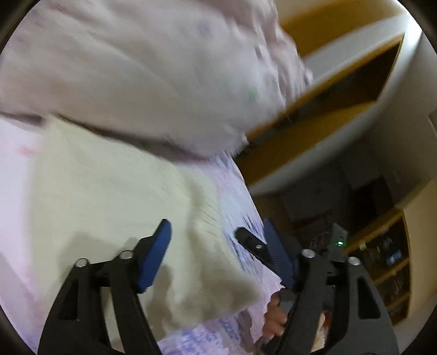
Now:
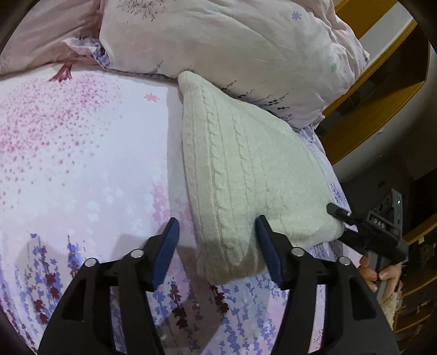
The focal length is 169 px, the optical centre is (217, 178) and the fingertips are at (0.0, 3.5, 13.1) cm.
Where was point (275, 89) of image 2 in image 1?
[167, 125]
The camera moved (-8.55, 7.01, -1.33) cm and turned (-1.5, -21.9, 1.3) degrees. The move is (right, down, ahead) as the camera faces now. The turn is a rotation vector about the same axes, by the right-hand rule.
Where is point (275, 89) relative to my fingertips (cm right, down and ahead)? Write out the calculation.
In image 1: (167, 125)
Lens distortion: too large to triangulate
Depth by eye: about 25.1 cm
Right of the camera: about 10.0 cm
Down from the camera: about -15.3 cm
From the fingertips = (right, down, depth) - fingertips = (10.0, -15.3, 25.1) - (0.0, 3.5, 13.1) = (10.0, -18.8, 12.0) cm
Between the fingers? no
